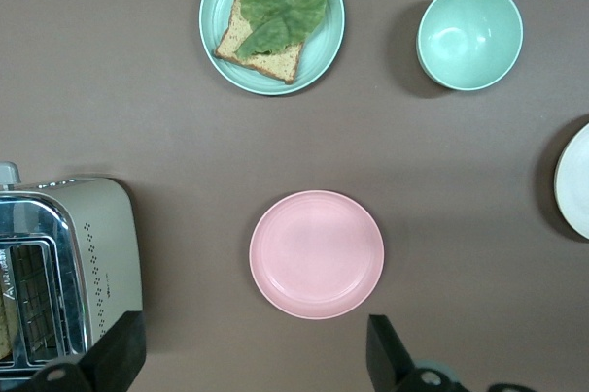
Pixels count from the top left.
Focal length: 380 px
the toaster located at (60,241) offset left or right of the fingertips (cm): 22.9 to the left
the pink plate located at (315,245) left-right offset relative to the gripper (cm): 6.2 to the right
fingertips to the pink plate along approach axis (cm): 41.3
